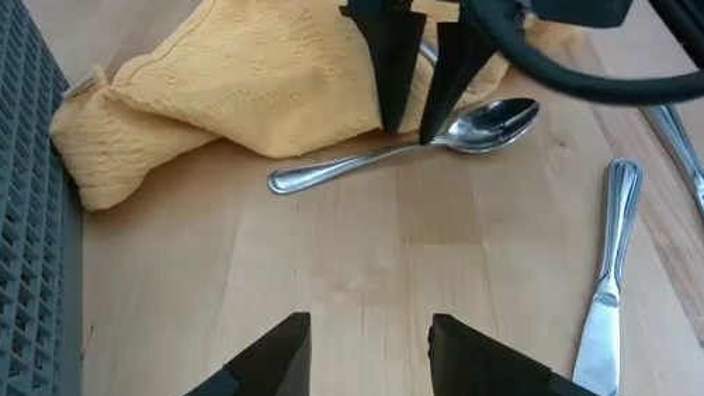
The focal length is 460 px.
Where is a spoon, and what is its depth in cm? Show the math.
Position in the image: (488, 127)
Edge pixels: (273, 192), (537, 113)
Apparent span = sqrt((537 - 273)**2 + (192 - 113)**2) = 276 px
Physical span ~ 18.2 cm
Distance from the camera = focal length * physical span / apparent span = 460 * 18.2 / 276 = 30.3 cm
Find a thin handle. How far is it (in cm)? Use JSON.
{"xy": [626, 173], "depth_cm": 27.1}
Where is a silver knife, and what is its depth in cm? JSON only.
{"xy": [597, 365], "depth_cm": 20.7}
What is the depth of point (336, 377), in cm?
21.2
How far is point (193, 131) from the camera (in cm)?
28.3
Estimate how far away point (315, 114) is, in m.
0.30
